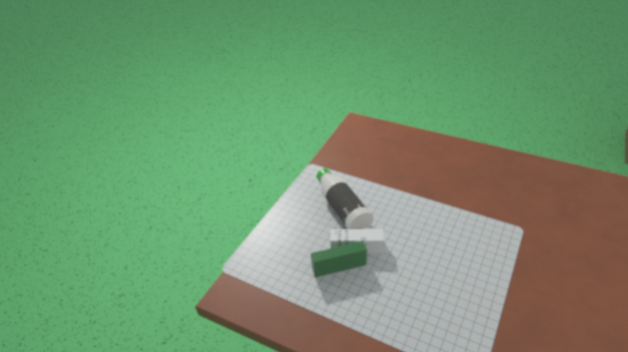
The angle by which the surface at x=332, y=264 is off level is 90°.
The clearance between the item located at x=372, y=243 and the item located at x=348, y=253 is 0.2 inches.
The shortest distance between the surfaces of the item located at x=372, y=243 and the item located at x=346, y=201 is 0.4 inches.
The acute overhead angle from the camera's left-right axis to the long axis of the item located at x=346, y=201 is 64°.
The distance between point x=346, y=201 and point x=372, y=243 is 3.7 inches.
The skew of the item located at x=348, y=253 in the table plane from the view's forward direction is 79°.
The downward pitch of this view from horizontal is 41°.
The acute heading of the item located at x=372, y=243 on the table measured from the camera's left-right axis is 3°.
